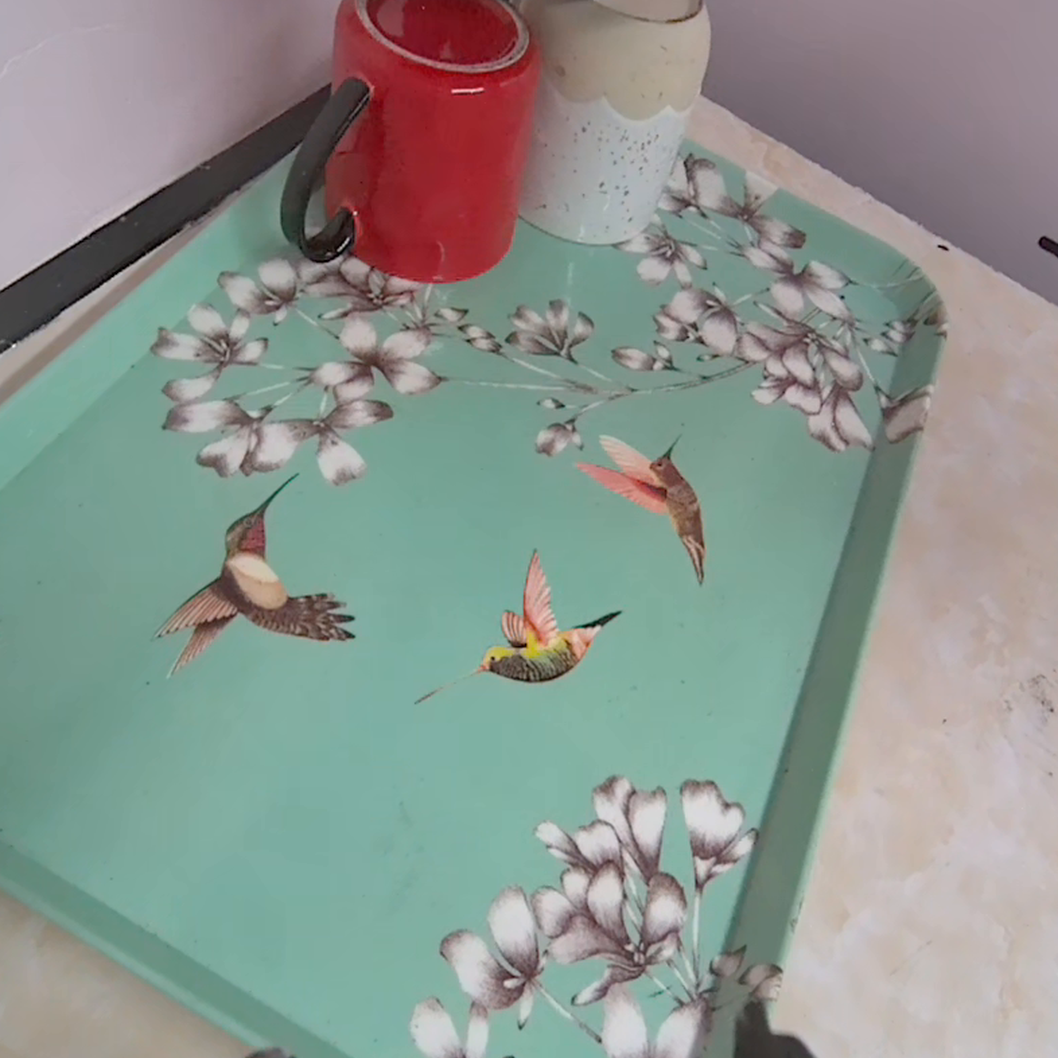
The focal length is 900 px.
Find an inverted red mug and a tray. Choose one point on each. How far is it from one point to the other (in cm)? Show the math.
Inverted red mug: at (439, 132), depth ≈ 35.6 cm
Tray: at (49, 715), depth ≈ 27.7 cm
Difference across the image ≈ 23.4 cm
Depth difference = 35.6 − 27.7 = 7.9 cm
Total distance = √(difference across the image² + depth difference²) = √(23.4² + 7.9²) = 24.7 cm
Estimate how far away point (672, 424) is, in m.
0.396
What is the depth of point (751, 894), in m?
0.298
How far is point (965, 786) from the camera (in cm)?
34.2
